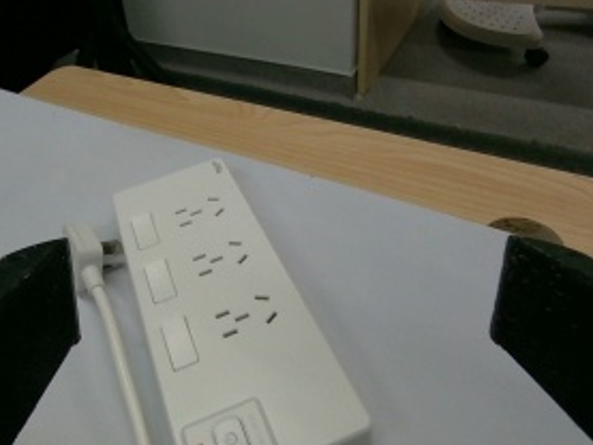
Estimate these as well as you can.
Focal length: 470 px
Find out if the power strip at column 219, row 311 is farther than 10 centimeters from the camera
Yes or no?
Yes.
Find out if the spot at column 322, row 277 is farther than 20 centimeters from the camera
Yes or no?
Yes.
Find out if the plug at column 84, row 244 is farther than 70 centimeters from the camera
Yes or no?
No.
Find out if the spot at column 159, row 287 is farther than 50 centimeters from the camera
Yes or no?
No.
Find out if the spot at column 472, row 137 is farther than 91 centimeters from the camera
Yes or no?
Yes.
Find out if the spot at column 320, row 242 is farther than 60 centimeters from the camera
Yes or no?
No.
